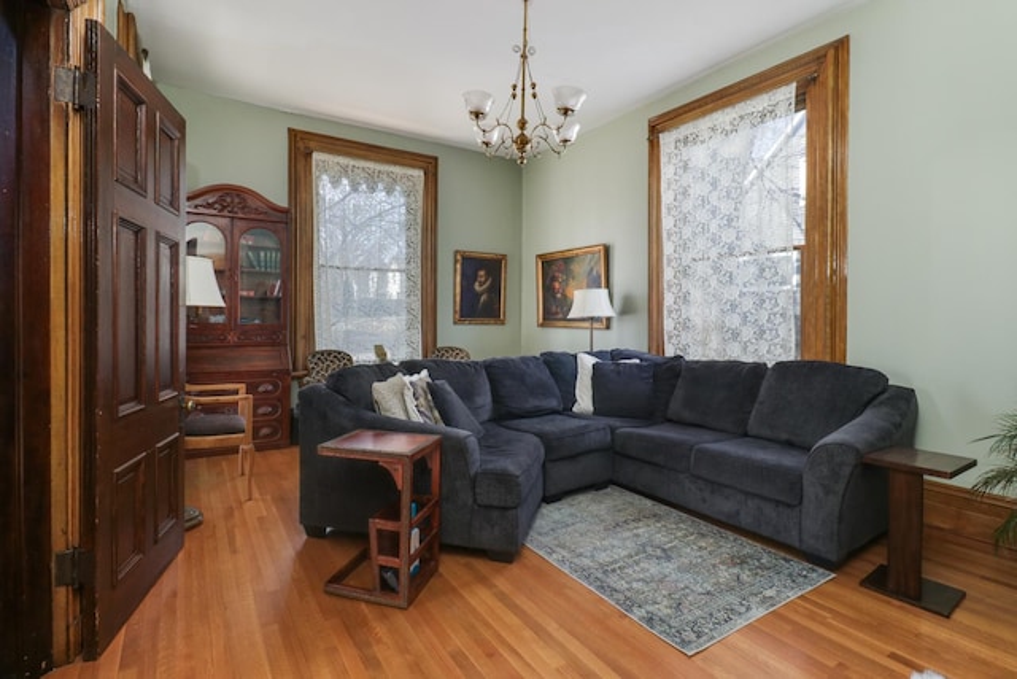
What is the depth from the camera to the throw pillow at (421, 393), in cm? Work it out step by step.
Edges: (422, 370), (440, 425)
Actual size across the line of sight ≈ 33.4 cm
Apparent size = √((440 - 422)² + (425 - 370)²) = 58 px
Focal length ≈ 510 px
Distance from the camera = focal length × actual size / apparent size = 510 × 33.4 / 58 = 293.7 cm
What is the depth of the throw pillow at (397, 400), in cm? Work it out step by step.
Edges: (399, 373), (416, 422)
Actual size across the line of sight ≈ 28.2 cm
Apparent size = √((416 - 399)² + (422 - 373)²) = 52 px
Distance from the camera = focal length × actual size / apparent size = 510 × 28.2 / 52 = 276.6 cm
